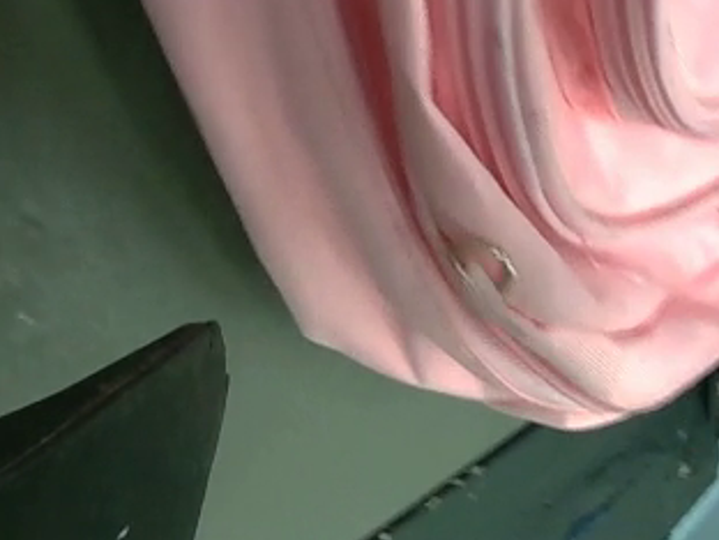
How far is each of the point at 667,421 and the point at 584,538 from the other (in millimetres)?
81

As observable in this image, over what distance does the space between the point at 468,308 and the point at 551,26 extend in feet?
0.18

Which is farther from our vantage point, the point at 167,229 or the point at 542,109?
the point at 167,229

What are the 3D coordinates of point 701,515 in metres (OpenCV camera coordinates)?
(0.189, 0.136, 0.484)

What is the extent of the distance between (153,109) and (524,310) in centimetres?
9.0

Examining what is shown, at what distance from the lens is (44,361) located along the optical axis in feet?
0.63

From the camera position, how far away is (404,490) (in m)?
0.29

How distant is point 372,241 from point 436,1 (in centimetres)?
5.5

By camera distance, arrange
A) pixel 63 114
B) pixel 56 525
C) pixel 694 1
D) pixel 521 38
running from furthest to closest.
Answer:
pixel 63 114
pixel 694 1
pixel 521 38
pixel 56 525

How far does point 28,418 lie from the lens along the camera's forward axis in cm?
10.7

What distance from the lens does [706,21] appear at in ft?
0.51

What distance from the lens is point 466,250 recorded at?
0.505 ft

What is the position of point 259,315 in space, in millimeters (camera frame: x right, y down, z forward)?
(-24, 11, 230)

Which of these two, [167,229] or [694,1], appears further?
[167,229]

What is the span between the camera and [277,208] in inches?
6.92

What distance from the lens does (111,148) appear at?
0.627 ft

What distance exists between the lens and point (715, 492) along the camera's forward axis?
0.49m

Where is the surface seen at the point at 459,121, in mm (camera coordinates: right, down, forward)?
(16, -23, 137)

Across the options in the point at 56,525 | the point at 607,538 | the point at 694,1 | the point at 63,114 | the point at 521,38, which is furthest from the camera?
the point at 607,538

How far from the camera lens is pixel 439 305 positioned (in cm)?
17.1

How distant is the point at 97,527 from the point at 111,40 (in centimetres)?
11.0

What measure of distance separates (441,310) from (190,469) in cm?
5.7

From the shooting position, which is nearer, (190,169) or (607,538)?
(190,169)
